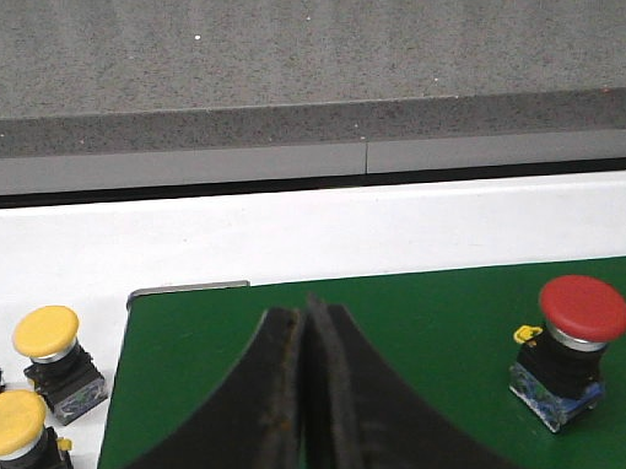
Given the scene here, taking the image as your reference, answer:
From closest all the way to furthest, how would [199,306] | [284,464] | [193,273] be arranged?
[284,464], [199,306], [193,273]

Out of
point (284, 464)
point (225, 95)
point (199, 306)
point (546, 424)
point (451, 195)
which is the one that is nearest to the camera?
point (284, 464)

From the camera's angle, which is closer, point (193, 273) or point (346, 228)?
point (193, 273)

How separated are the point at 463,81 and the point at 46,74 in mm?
394

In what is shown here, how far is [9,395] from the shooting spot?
1.080 feet

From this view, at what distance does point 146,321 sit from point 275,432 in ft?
1.061

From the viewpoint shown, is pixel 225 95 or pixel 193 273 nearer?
pixel 193 273

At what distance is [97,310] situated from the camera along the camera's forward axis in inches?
18.70

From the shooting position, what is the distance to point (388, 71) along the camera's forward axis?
0.558 metres

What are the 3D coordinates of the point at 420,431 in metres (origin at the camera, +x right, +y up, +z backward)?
(0.012, -0.023, -0.072)

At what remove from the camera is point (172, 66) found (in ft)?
1.897

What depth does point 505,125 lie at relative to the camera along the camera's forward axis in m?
0.550

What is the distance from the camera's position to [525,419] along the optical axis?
0.323m

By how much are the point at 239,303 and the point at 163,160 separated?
22.6 centimetres

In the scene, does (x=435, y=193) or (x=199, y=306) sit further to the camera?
(x=435, y=193)

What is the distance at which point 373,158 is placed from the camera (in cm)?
57.3

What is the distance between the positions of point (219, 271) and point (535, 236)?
0.273 meters

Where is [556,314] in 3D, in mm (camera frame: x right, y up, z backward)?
(114, -37, -287)

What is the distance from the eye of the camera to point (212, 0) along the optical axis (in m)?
0.701

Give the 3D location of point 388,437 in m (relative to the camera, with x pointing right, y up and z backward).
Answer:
(0.009, -0.023, -0.070)

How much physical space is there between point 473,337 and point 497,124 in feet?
0.841

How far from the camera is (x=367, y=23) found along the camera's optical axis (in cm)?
64.3
